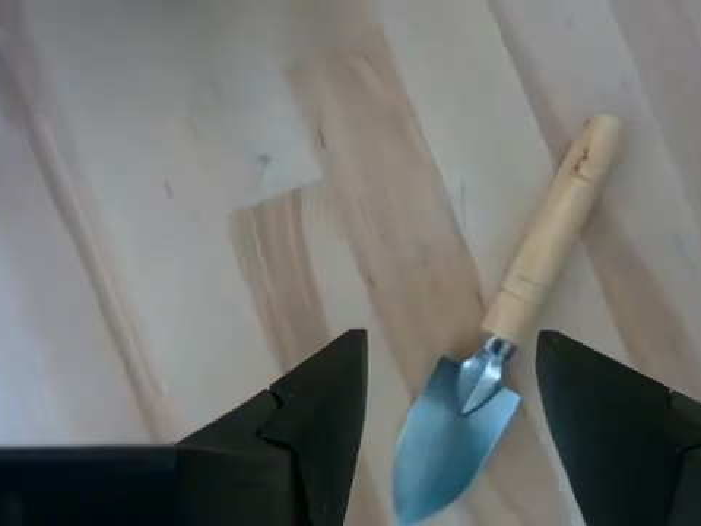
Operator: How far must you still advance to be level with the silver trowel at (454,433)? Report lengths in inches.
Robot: 2.0 inches
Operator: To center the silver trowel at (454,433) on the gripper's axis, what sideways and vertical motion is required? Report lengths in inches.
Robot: right: 0.2 inches / down: 2.6 inches
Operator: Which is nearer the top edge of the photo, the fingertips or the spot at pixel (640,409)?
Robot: the fingertips
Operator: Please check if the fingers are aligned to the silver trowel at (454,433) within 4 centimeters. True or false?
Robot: false
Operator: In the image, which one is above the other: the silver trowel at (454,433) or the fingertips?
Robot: the fingertips
